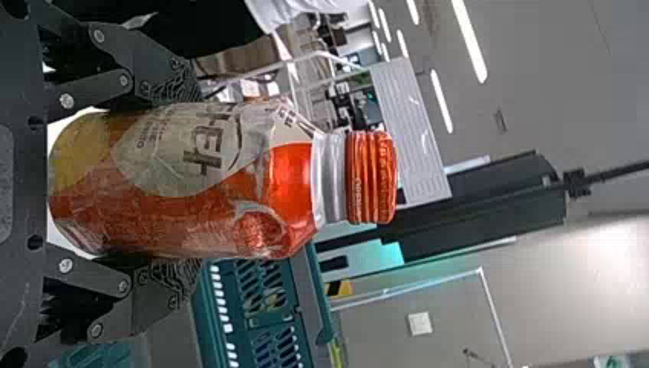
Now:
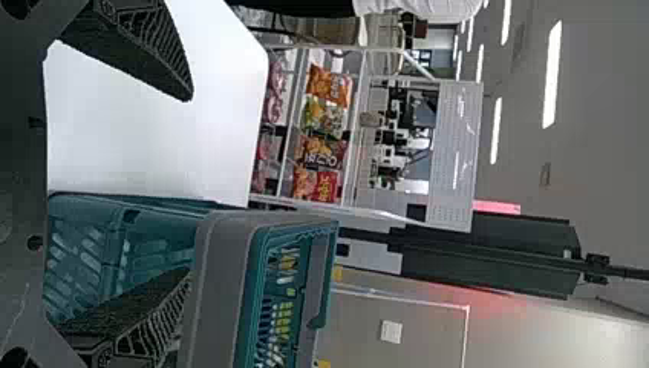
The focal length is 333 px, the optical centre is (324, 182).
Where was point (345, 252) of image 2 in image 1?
[344, 263]
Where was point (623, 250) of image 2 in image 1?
[593, 162]
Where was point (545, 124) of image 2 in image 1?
[481, 80]
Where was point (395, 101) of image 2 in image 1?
[342, 109]
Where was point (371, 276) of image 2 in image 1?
[379, 277]
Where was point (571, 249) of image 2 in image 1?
[548, 174]
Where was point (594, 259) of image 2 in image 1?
[571, 176]
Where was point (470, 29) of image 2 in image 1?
[383, 21]
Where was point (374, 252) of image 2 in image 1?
[371, 251]
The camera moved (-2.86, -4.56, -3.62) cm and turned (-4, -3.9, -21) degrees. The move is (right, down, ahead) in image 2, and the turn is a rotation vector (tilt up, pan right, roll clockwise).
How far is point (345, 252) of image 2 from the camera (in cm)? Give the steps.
Match in image 1: (344, 263)
Lens distortion: small
With the camera's turn undone = (344, 263) rotated by (4, 3.9, 21) degrees = (340, 245)
Parallax in y = 245 − 252 = -7 px, too small to triangulate
Depth ≈ 178.8 cm
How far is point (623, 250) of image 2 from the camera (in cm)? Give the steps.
Match in image 1: (593, 162)
Lens distortion: small
With the camera's turn undone = (593, 162) rotated by (4, 3.9, 21) degrees = (624, 245)
Parallax in y = 245 − 250 = -5 px, too small to triangulate
Depth ≈ 240.4 cm
